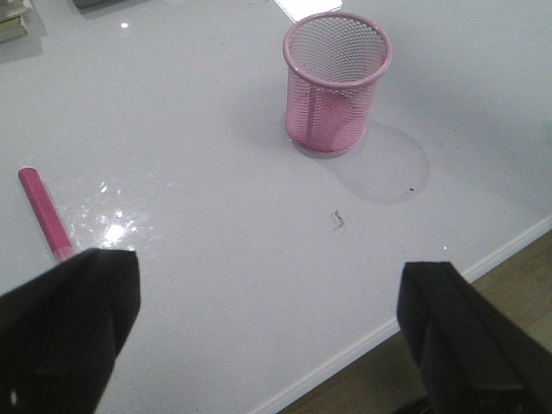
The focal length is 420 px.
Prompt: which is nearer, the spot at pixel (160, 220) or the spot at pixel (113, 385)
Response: spot at pixel (113, 385)

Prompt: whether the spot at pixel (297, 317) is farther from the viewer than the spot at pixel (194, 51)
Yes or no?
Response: no

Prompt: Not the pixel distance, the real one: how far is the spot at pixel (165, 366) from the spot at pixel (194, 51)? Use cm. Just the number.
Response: 33.4

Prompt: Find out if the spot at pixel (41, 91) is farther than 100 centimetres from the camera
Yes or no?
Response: no

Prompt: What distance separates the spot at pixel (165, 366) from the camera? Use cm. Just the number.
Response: 31.5

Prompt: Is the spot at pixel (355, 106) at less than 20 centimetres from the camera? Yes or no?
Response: no

